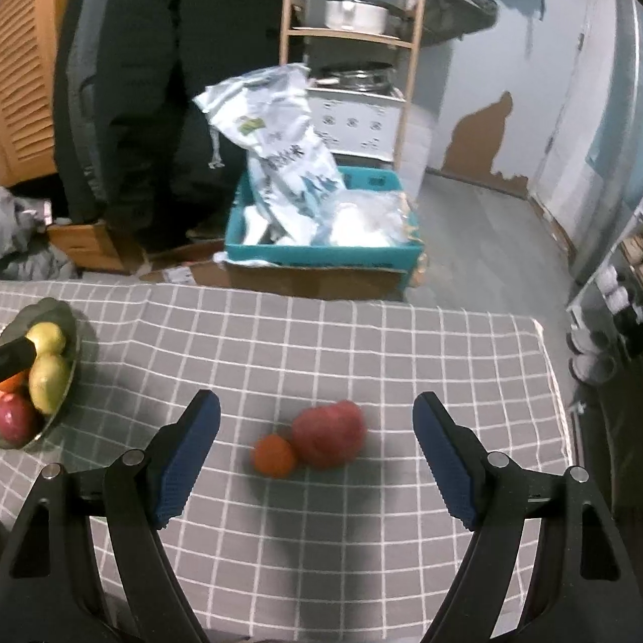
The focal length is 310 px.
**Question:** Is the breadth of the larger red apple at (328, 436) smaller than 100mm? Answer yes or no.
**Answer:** Yes

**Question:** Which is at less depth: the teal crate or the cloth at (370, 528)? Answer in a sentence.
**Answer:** It's the cloth.

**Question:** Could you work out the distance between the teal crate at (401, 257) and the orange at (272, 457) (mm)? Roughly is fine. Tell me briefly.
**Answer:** Best guess: 405mm.

